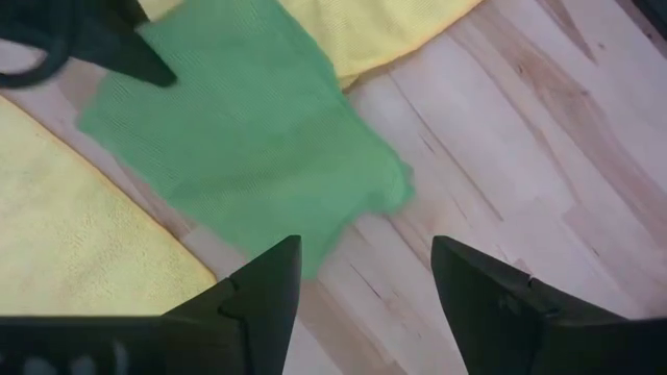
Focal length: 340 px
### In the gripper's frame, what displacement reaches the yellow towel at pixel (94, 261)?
left 22.7 cm, down 11.1 cm, forward 16.4 cm

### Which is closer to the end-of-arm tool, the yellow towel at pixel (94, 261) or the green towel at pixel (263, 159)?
green towel

